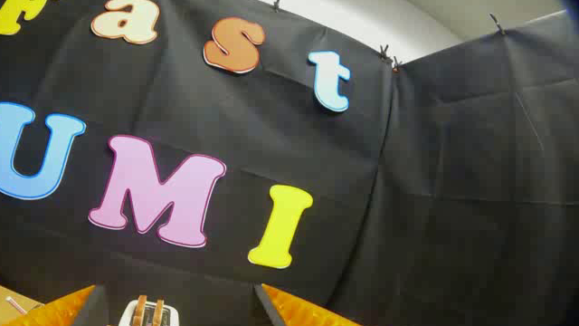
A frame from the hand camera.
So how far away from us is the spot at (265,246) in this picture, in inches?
34.8 inches
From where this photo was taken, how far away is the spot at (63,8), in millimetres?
688 millimetres
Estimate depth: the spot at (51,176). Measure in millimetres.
620 millimetres
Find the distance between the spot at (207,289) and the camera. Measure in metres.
0.784 metres
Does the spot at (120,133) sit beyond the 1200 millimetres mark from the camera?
nope
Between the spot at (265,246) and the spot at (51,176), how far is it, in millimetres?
686 millimetres
